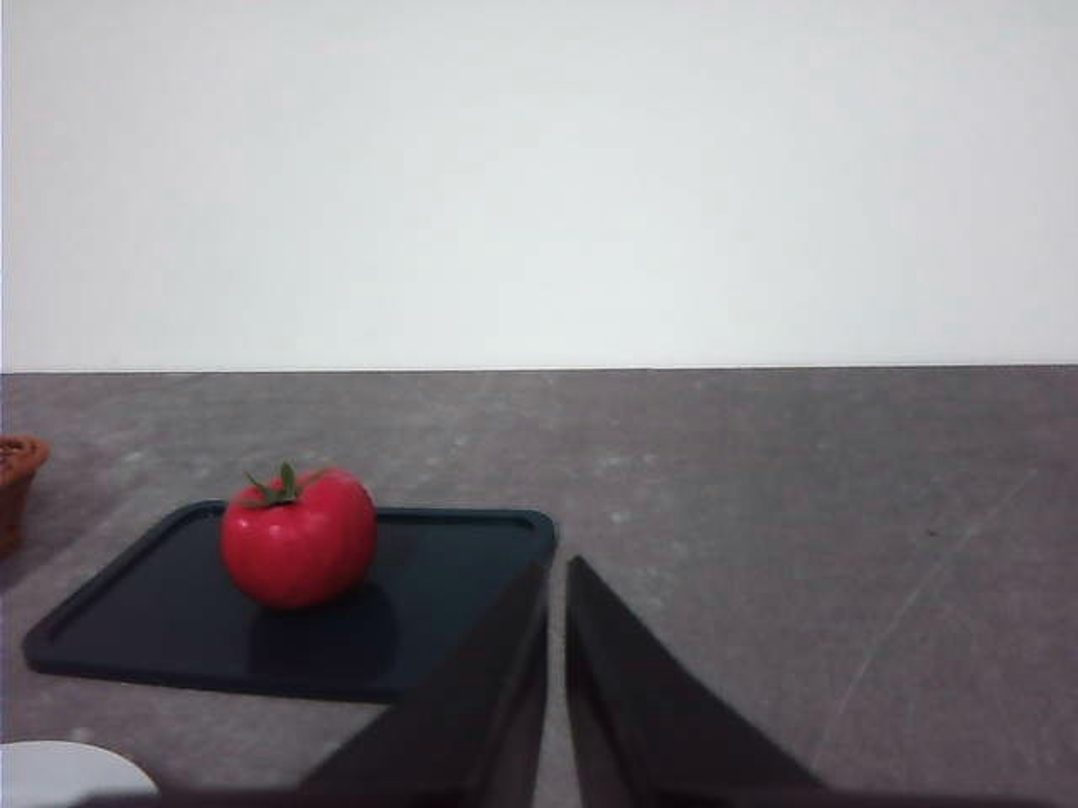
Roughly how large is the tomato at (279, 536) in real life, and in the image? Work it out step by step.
True span ≈ 7.8 cm
Edges: (221, 536), (374, 536)
Span in the image = 374 - 221 = 153 px
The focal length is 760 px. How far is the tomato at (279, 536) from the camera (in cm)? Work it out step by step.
Depth = focal length × true span / span in the image = 760 × 7.8 / 153 = 38.7 cm
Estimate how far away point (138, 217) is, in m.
0.769
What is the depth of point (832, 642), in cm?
37.5
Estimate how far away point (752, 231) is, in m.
0.693
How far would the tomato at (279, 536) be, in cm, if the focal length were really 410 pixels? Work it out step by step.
Depth = focal length × true span / span in the image = 410 × 7.8 / 153 = 20.9 cm
